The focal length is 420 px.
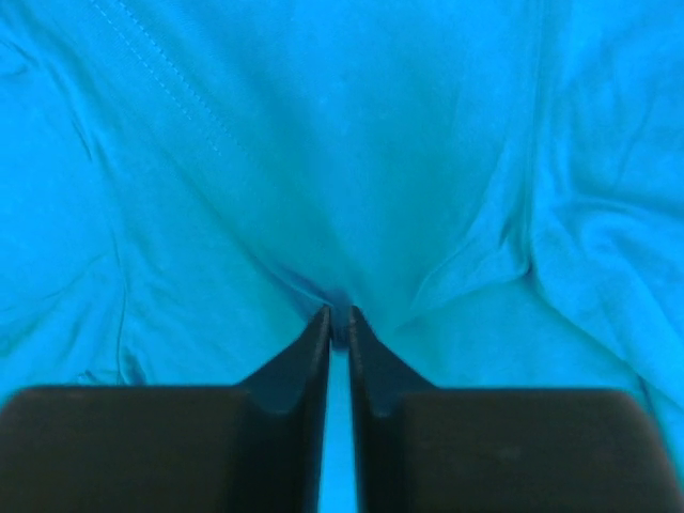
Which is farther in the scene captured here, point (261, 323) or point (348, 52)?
point (261, 323)

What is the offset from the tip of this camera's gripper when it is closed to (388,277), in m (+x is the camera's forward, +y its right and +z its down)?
(0.014, 0.019, -0.013)

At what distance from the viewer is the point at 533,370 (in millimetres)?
160

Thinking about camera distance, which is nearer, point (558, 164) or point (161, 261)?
point (558, 164)

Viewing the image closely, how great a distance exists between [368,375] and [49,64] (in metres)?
0.18

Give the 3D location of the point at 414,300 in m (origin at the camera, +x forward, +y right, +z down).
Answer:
(0.163, 0.028, 0.015)

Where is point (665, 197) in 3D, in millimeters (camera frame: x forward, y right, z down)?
(133, 103, -20)

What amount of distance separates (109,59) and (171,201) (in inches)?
2.32

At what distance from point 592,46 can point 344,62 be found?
0.253 ft

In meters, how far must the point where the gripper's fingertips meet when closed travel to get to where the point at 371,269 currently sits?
0.03

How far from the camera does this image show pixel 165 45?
0.16m

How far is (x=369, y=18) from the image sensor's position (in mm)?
138

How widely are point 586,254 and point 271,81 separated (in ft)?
0.41

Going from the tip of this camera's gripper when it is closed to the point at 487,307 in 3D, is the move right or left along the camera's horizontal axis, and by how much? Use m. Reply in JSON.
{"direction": "right", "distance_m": 0.056}

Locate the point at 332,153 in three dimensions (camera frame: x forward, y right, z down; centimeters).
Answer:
(15.4, -0.3, -3.9)

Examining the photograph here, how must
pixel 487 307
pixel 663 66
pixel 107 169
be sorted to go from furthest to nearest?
pixel 107 169 > pixel 487 307 > pixel 663 66

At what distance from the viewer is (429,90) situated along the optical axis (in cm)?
14.0

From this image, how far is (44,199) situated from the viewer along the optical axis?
191 millimetres

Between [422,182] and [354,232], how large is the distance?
0.104ft

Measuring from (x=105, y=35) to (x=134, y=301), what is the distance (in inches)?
4.45

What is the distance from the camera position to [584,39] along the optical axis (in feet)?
0.41

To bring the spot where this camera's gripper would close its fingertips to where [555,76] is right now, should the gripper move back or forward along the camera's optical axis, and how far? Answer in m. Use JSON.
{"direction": "back", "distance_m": 0.020}

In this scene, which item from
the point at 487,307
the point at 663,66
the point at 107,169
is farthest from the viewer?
the point at 107,169

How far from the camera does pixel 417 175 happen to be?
5.91 inches

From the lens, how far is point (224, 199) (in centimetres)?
17.1

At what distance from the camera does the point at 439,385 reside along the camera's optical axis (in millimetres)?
171

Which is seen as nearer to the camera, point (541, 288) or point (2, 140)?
point (541, 288)
